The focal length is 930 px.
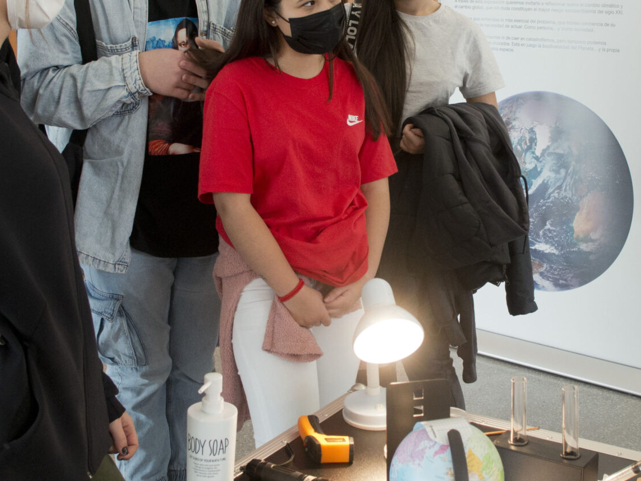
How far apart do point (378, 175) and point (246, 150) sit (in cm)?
39

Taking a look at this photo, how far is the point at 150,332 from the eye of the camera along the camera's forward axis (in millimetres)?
2513

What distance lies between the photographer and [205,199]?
233 cm

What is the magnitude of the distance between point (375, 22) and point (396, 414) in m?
1.19

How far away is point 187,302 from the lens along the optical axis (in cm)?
254

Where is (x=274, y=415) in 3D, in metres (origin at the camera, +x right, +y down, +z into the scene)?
(-0.10, 0.39, 2.18)

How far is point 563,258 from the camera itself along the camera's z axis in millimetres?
3834

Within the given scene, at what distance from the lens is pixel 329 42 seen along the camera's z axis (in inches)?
83.5

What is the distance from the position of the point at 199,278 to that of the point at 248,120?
1.88 feet

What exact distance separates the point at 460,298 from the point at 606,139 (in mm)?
1323

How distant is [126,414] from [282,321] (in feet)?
1.51

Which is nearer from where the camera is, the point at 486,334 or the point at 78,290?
the point at 78,290

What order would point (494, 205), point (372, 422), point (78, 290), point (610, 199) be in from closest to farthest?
point (78, 290) < point (372, 422) < point (494, 205) < point (610, 199)

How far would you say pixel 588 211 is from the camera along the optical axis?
373 cm

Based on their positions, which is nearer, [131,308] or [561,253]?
[131,308]

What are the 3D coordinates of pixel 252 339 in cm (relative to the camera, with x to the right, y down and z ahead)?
(-15, 22, 219)

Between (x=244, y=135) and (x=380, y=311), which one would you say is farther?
(x=244, y=135)

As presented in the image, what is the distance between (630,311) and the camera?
146 inches

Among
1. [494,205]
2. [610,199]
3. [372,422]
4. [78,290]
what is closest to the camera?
[78,290]

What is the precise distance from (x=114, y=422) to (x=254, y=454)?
272 mm

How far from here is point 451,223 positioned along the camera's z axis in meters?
2.46

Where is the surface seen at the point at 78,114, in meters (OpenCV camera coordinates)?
(-0.56, -0.29, 2.21)

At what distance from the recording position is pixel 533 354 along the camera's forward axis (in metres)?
4.07
